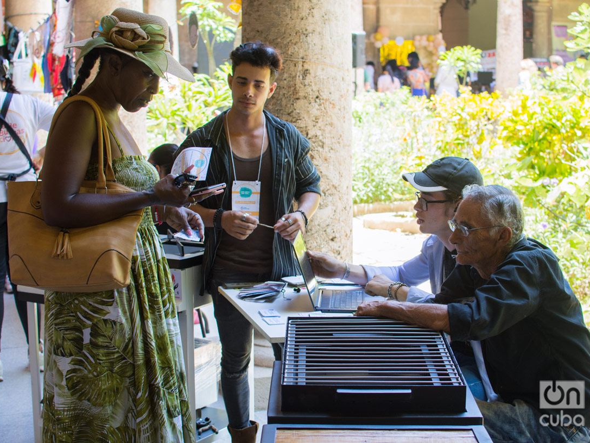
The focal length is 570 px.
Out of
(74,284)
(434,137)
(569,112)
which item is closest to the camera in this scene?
(74,284)

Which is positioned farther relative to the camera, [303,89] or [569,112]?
[569,112]

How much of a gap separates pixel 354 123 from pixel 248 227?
354 inches

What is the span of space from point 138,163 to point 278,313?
31.0 inches

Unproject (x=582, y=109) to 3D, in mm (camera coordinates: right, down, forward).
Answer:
(2126, -828, 4243)

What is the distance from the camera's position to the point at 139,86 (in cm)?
192

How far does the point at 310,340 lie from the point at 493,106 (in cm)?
535

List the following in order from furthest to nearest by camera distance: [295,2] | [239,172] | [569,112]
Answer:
[569,112]
[295,2]
[239,172]

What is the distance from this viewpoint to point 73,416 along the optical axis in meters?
1.80

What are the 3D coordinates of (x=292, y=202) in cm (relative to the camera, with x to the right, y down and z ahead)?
(-1, -10, 313)

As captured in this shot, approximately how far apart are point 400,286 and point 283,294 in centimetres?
52

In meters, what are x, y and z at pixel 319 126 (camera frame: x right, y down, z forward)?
(0.16, -0.59, 3.57)

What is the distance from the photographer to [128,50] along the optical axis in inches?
74.7

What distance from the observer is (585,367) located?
182 cm

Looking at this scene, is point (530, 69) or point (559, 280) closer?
point (559, 280)

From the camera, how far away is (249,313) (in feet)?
7.38

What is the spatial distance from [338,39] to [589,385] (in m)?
2.56

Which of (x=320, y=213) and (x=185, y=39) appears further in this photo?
(x=185, y=39)

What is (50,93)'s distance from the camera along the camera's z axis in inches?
300

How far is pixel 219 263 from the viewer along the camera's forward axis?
277cm

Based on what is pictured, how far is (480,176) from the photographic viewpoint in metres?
2.45

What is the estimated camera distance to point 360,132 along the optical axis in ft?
34.8

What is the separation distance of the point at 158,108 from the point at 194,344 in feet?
13.3
